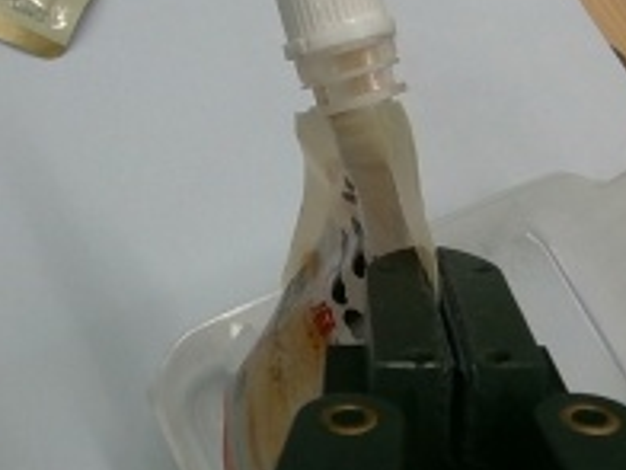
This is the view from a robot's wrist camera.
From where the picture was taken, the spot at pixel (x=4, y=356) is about 29.3 cm away.
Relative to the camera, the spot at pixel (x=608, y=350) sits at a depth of 34.7 cm.
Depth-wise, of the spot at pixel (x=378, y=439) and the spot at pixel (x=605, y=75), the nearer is the spot at pixel (x=378, y=439).
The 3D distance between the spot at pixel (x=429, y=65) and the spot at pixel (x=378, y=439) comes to 35.4 cm.
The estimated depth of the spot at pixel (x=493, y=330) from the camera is 8.5 cm.
